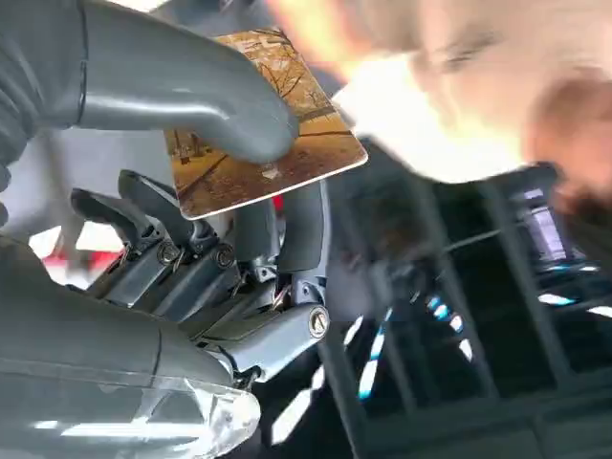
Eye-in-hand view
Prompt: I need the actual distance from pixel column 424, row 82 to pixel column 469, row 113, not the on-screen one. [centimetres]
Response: 9.0 centimetres.

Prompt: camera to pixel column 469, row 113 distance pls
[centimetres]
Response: 66.6 centimetres.

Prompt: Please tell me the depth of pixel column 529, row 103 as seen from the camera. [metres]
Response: 0.626 metres.

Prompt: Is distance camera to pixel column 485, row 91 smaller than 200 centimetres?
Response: Yes.

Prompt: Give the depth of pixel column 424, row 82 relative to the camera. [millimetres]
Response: 687 millimetres.

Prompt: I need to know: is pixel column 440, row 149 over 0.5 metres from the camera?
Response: Yes.

